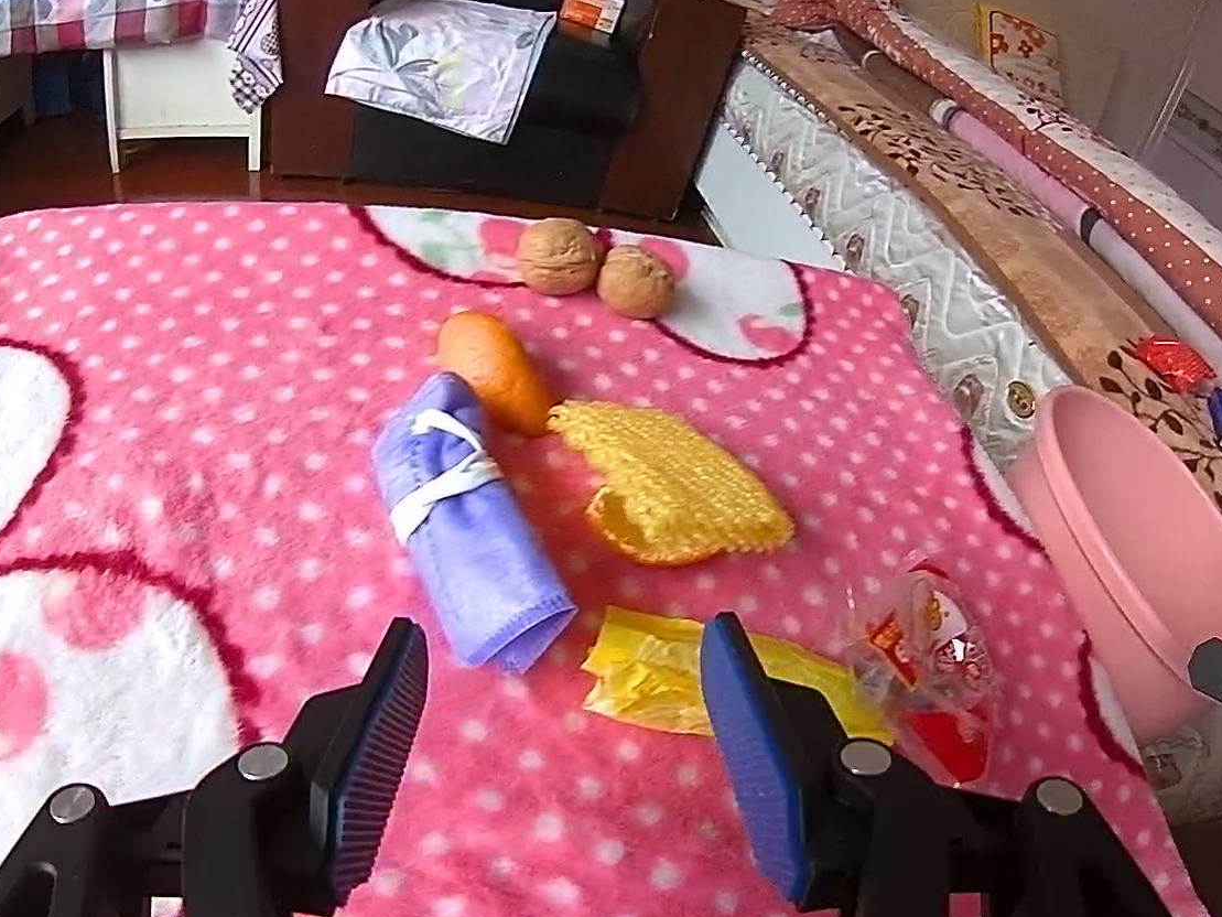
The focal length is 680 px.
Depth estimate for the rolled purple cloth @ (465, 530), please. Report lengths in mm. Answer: 180 mm or so.
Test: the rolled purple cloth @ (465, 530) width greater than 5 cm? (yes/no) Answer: No.
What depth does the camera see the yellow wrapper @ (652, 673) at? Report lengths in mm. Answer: The depth is 166 mm.
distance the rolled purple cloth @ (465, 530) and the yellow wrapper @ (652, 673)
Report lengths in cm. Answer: Roughly 6 cm in a straight line.
